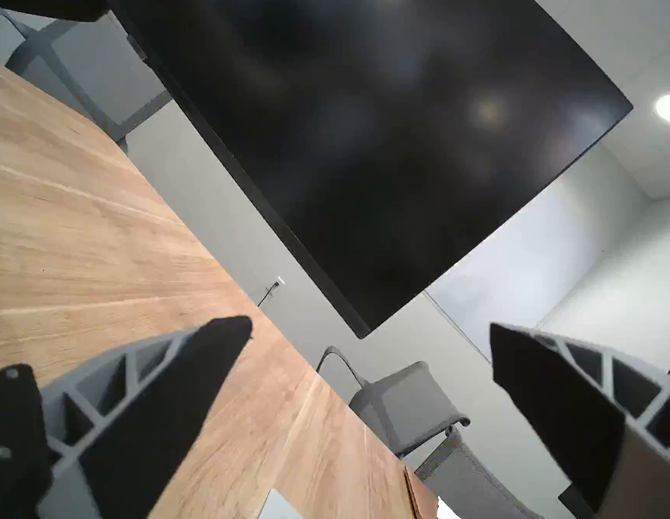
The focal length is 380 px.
Looking through the camera, the monitor @ x=350, y=73 is about 35 centimetres away.
By my estimate, the spot at pixel x=540, y=214 is 256 centimetres from the camera.
The distance from the camera to the spot at pixel x=272, y=457 is 46 centimetres.
